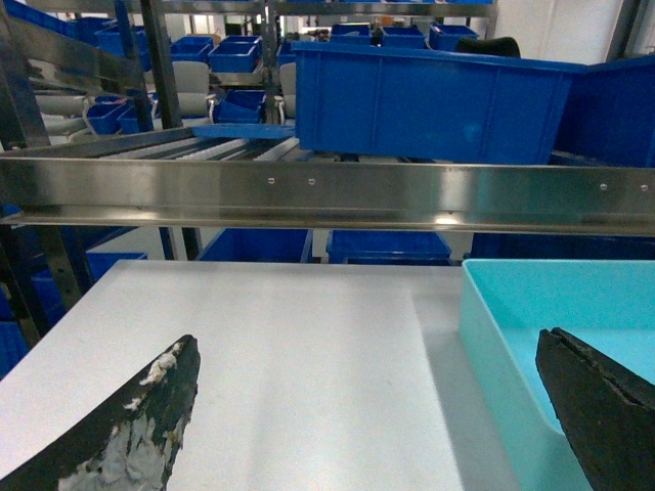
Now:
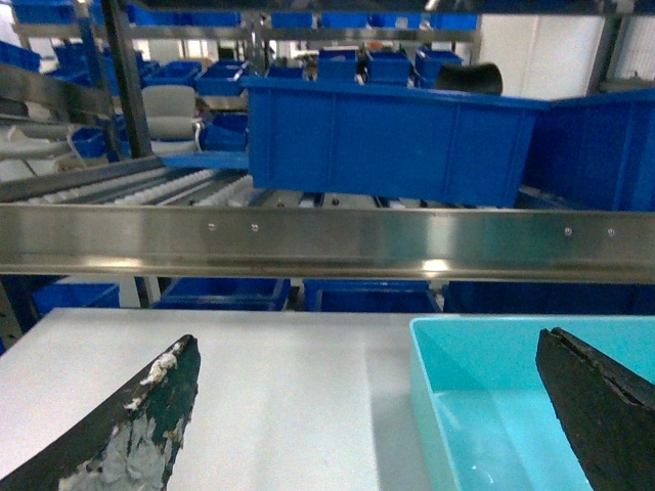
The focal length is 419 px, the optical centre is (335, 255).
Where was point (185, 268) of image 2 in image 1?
[242, 221]
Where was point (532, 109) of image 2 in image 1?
[570, 73]
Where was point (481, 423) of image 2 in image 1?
[524, 355]
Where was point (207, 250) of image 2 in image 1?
[265, 202]
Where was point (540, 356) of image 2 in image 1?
on the gripper
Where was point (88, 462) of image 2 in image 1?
on the gripper
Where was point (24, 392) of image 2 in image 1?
[107, 327]
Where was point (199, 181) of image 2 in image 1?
[233, 149]
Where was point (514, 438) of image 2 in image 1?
hidden
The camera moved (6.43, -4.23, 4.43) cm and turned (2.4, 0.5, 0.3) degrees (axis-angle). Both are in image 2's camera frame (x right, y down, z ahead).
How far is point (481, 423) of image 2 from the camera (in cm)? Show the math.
In image 1: (524, 355)
Lens distortion: small
Corrected for the turn = (524, 355) rotated by (-2.4, -0.5, -0.3) degrees = (522, 372)
Parallax in y = 372 − 423 = -51 px
Pixels from centre = 372 − 255 = 117 px
Depth = (focal length × move down − pixels from centre × move ahead) ÷ parallax = (419 × (-4.23) − 117 × 4.43) ÷ (-51) = (-1772.37 − 518.31) ÷ (-51) = -2290.68 ÷ (-51) = 44.9 cm
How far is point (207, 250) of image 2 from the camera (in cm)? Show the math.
In image 1: (265, 202)
Lens distortion: small
Corrected for the turn = (265, 202) rotated by (-2.4, -0.5, -0.3) degrees = (261, 220)
Parallax in x = 261 − 207 = 54 px
Pixels from centre = 261 − 335 = -74 px
Depth = (focal length × move right − pixels from centre × move ahead) ÷ parallax = (419 × 6.43 − (-74) × 4.43) ÷ 54 = (2694.17 − (-327.82)) ÷ 54 = 3021.99 ÷ 54 = 56.0 cm
